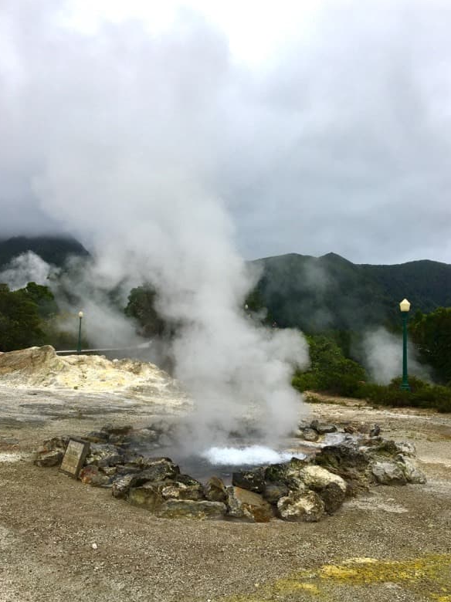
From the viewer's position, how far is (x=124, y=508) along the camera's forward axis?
665cm

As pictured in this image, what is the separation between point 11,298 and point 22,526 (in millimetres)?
31418

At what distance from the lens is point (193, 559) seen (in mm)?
5017

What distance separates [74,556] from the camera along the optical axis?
4965 mm

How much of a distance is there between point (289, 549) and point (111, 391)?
1793cm

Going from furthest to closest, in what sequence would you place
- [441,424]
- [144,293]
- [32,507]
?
[144,293] > [441,424] > [32,507]

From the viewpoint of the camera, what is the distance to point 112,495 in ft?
23.6

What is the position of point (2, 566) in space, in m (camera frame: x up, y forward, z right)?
(-2.57, 4.67, -2.16)

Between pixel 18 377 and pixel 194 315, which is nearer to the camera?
pixel 194 315

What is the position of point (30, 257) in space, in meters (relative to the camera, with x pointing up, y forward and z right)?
(6.96, 78.19, -31.29)

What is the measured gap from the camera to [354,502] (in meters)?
7.28

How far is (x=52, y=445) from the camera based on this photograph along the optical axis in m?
9.24

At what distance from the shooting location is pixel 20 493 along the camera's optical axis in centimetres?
698

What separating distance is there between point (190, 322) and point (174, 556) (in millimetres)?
8325

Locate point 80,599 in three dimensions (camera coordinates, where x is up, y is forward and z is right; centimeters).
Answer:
(-254, 410, -123)

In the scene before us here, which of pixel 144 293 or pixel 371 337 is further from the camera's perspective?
pixel 371 337

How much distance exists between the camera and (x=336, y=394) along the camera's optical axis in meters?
22.4

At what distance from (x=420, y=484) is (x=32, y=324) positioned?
3123 cm

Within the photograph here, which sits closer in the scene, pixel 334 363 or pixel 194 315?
pixel 194 315

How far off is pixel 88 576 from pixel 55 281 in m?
66.7

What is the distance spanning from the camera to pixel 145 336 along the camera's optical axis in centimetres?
2904

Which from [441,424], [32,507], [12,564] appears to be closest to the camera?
[12,564]

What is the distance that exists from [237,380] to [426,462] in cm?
525
